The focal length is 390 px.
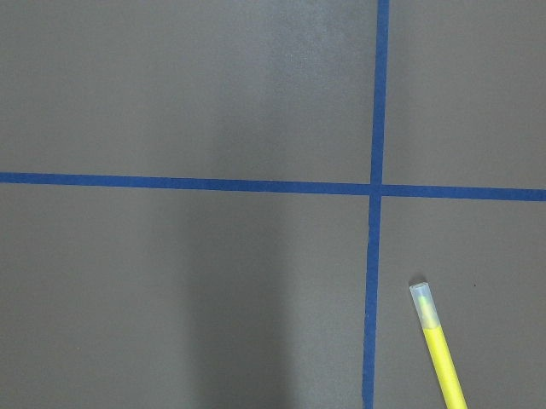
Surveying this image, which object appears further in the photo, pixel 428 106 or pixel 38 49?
pixel 38 49

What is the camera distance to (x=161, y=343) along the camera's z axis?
1.179 ft

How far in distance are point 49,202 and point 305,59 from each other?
271 mm

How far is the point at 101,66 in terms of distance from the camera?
0.364 meters

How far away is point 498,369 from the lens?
1.095 ft

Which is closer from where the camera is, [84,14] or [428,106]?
[428,106]

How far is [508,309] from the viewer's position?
1.092ft

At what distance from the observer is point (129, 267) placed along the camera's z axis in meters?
0.362

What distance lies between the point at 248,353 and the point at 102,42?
0.315m

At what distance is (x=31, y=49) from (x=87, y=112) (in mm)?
83

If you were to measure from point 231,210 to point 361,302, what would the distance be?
14.0 cm

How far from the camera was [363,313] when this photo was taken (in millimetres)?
343

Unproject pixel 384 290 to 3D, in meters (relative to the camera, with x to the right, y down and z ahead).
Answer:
(0.096, 0.076, 0.342)

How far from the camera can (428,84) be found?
339 millimetres

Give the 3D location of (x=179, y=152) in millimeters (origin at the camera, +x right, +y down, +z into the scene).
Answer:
(-85, -46, 358)

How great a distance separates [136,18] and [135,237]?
0.202 m

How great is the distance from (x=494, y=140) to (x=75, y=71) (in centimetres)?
38.0

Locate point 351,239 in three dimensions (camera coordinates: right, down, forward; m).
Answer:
(0.068, 0.032, 0.344)

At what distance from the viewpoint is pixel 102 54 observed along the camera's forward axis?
1.195ft

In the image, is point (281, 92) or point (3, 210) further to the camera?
point (3, 210)

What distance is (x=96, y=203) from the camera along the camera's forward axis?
36.5 centimetres
